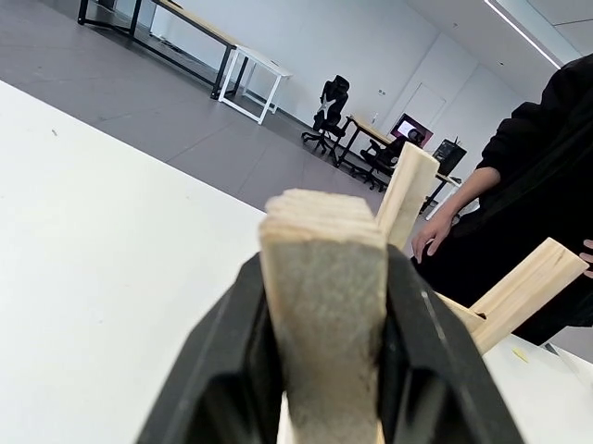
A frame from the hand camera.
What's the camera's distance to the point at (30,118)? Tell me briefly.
Approximately 38.1 centimeters.
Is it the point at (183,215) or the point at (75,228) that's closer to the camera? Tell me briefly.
I'd say the point at (75,228).
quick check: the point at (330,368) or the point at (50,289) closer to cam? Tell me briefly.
The point at (330,368).
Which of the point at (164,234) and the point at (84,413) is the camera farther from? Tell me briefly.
The point at (164,234) is the farther one.
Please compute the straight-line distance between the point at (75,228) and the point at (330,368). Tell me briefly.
It's about 34.1 centimeters.
